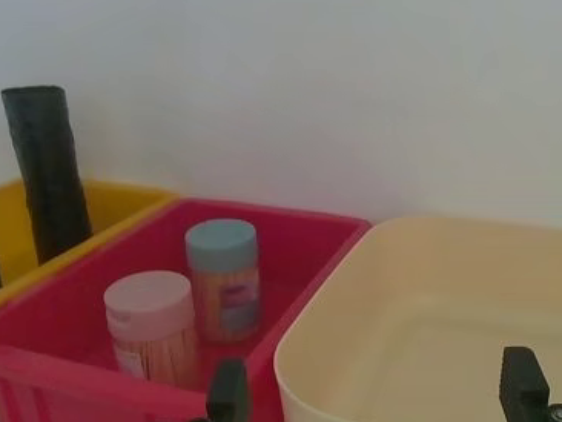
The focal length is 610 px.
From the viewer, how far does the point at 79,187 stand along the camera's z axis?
1.734 feet

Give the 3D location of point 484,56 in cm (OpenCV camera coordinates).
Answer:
(14.1, -10.8, 41.1)

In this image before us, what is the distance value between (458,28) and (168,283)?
0.848 ft

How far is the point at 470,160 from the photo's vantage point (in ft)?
1.450

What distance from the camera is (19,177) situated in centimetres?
64.6

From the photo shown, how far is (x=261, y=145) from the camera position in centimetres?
51.3

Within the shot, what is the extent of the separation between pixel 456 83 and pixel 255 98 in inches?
6.44

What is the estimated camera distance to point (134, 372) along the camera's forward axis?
35.4cm

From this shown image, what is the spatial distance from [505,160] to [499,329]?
0.414ft

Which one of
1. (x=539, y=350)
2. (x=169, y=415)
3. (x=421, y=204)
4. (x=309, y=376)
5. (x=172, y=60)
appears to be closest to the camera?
(x=169, y=415)

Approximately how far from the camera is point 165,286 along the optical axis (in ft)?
1.201

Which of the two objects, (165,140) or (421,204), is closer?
(421,204)

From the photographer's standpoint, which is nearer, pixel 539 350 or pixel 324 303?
pixel 324 303

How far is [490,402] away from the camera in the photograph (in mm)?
368

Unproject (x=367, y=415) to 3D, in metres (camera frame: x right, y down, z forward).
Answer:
(0.054, 0.129, 0.371)

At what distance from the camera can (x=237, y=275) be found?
1.382ft

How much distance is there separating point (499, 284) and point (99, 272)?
0.295 metres

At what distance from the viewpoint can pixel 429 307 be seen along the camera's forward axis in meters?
0.463

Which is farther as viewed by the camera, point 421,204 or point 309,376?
point 421,204

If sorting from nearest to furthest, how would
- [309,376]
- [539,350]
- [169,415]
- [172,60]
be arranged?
[169,415] < [309,376] < [539,350] < [172,60]

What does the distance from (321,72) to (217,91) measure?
0.311 feet

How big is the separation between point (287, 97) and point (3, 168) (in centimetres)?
33.3

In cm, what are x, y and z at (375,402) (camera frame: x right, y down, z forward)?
(6.1, 12.4, 38.0)
